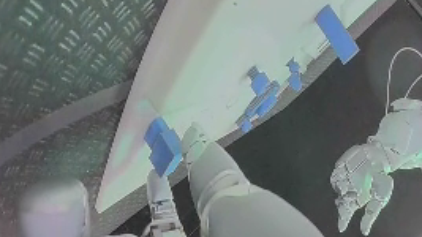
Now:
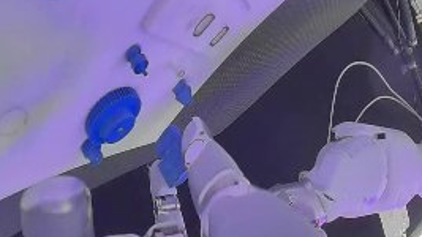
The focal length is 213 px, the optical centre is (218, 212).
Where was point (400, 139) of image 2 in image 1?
out of view
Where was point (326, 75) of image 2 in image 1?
[376, 55]
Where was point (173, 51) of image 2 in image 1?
[303, 61]
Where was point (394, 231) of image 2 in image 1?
out of view
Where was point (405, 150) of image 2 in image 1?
out of view
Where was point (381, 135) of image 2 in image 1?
out of view
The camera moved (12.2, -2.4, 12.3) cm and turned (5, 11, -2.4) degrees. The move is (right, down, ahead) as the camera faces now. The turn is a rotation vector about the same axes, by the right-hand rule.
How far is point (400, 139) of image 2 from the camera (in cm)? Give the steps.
Match in image 1: out of view, so can't triangulate
Depth by eye ≈ 24.6 cm
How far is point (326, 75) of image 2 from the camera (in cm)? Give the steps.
Match in image 1: (376, 55)
Lens distortion: too large to triangulate
Depth by eye ≈ 57.8 cm
